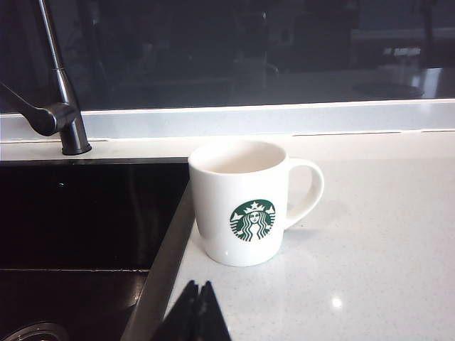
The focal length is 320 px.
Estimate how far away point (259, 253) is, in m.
0.274
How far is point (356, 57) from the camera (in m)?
0.562
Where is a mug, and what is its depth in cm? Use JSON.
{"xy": [246, 202], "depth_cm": 25.2}
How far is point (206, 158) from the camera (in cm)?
31.1
